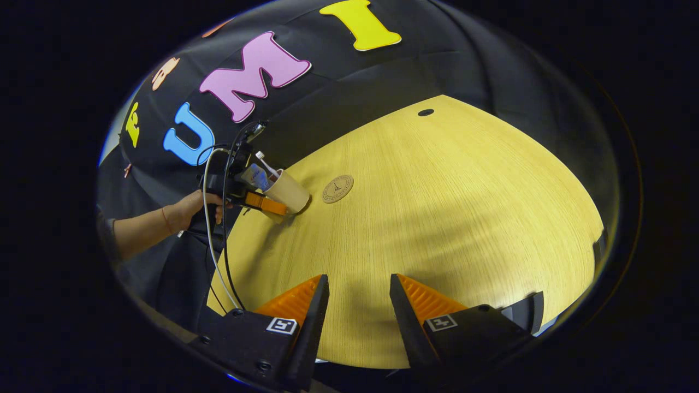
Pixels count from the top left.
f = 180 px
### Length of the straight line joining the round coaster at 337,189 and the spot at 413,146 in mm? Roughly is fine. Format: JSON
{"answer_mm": 205}

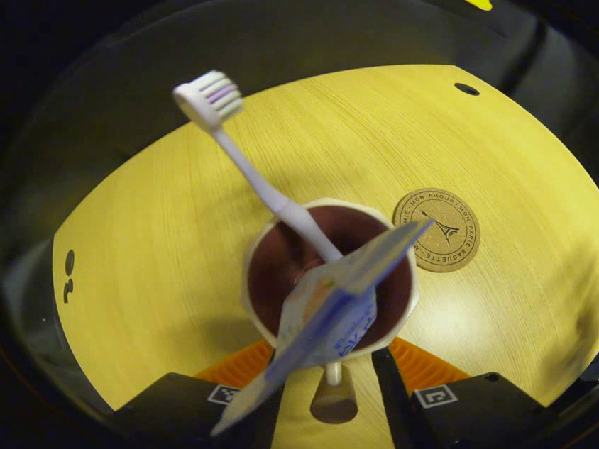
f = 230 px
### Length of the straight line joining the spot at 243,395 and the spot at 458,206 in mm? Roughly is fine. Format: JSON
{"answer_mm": 245}

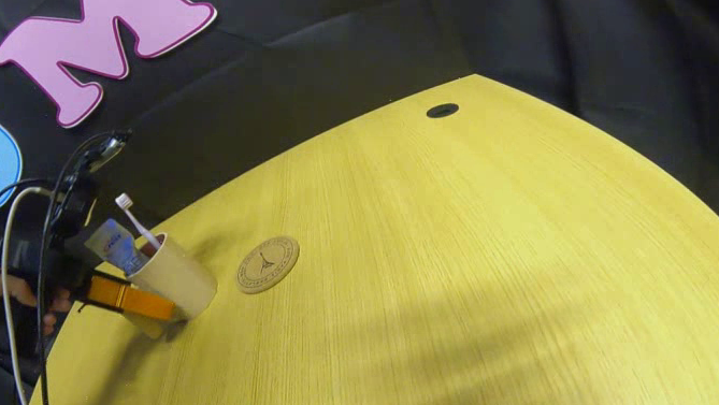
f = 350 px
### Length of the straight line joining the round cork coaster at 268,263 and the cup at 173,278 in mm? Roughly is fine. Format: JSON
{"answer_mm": 112}

